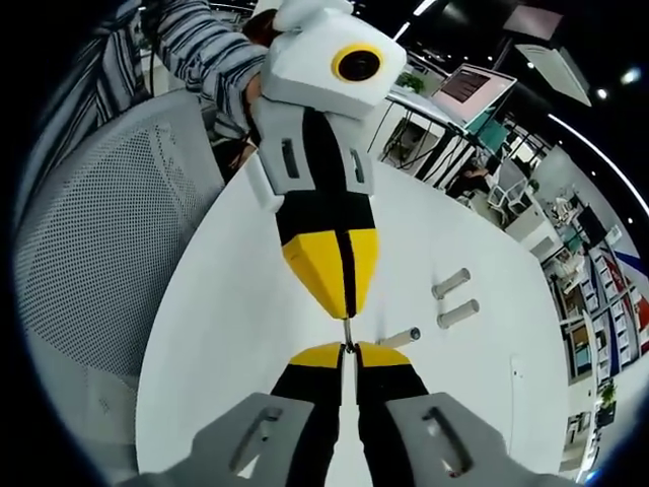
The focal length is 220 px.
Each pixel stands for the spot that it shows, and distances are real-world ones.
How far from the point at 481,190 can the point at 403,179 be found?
2.010 m

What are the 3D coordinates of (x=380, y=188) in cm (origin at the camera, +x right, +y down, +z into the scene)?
(8.8, -12.1, 41.7)

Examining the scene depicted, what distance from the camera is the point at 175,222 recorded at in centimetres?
20.5

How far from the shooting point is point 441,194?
0.528 m

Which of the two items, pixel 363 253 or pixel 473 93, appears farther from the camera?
pixel 473 93

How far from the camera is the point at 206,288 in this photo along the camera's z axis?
19.3cm

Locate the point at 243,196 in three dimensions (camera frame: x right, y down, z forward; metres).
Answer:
(-0.134, -0.074, 0.279)

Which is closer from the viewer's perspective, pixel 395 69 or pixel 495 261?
pixel 395 69

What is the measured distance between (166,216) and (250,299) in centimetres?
14.2

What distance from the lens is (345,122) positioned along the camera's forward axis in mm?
130

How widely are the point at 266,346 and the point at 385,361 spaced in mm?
143

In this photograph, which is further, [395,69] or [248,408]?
[395,69]

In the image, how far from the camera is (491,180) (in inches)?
70.35

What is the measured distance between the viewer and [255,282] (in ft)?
0.718

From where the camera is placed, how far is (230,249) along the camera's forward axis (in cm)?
22.9

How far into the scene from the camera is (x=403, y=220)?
1.245ft

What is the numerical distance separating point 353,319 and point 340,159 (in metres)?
0.177
